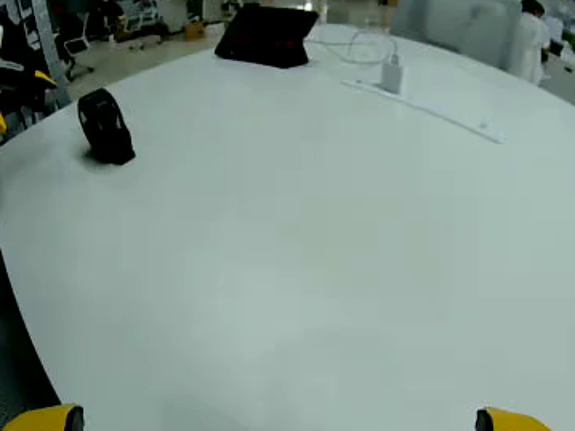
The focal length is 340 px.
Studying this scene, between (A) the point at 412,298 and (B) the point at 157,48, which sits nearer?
(A) the point at 412,298

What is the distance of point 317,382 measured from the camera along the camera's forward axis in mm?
189

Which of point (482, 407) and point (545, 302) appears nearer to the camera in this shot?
point (482, 407)

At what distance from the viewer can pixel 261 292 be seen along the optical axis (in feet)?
0.787

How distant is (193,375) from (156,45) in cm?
411.9

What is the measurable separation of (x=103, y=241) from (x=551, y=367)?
39.7 cm

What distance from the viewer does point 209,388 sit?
0.185 m

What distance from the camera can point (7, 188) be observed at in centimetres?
37.2

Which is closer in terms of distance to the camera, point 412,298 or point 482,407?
point 482,407

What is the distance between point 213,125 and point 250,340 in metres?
0.307

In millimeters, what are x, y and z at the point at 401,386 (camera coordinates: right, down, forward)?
(72, 105, 184)

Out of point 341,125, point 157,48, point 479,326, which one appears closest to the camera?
point 479,326

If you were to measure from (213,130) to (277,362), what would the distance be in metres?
0.313

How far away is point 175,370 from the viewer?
19.3 centimetres

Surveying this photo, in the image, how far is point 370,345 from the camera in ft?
0.680

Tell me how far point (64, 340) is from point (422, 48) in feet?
3.233

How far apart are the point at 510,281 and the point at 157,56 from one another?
11.797 feet

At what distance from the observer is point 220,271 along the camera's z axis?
0.254 meters

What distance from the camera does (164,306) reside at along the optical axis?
231 mm

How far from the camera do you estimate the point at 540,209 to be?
313mm

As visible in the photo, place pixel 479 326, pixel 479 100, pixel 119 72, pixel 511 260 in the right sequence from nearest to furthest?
pixel 479 326, pixel 511 260, pixel 479 100, pixel 119 72

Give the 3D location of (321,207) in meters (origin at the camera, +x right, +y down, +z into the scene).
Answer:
(0.030, -0.007, 0.308)

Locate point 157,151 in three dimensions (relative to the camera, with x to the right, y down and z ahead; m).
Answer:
(-0.158, -0.081, 0.391)
